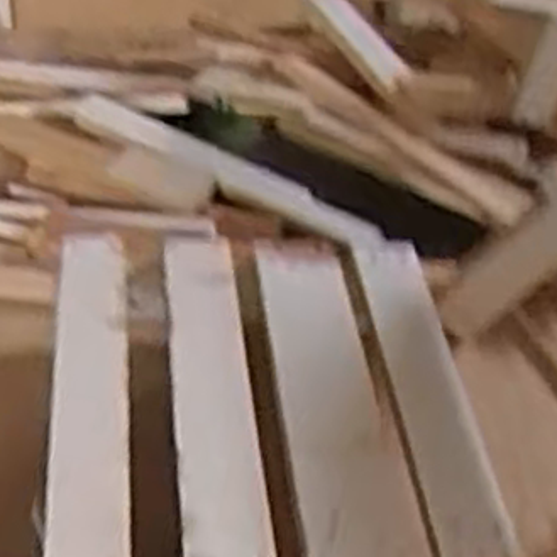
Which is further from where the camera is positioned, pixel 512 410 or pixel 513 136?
pixel 513 136

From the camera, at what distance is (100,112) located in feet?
3.695

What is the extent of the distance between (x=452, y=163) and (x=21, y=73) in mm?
476

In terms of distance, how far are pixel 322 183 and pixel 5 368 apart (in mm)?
386

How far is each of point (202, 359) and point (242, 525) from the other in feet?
0.495

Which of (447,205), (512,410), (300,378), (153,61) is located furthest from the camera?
(153,61)

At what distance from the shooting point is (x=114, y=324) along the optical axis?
2.582ft

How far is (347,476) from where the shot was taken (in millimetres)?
722

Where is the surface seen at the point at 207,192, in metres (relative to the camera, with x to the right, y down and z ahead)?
(-0.064, -0.079, 1.052)

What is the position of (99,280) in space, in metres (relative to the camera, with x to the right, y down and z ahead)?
(-0.127, 0.001, 0.832)

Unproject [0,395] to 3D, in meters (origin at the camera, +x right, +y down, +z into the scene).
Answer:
(-0.201, 0.085, 0.857)

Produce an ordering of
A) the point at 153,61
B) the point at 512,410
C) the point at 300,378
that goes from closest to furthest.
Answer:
the point at 300,378, the point at 512,410, the point at 153,61

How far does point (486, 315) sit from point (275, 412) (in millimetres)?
234

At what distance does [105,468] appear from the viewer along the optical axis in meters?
0.688

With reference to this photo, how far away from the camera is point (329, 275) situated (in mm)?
865

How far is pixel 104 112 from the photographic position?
1.128 metres

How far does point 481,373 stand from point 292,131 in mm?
362

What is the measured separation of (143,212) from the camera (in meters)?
1.032

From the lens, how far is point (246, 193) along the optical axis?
3.430 ft

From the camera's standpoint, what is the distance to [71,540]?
0.649 m

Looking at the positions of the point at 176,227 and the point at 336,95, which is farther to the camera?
the point at 336,95

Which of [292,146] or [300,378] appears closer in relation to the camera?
[300,378]

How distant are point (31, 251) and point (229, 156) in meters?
0.201
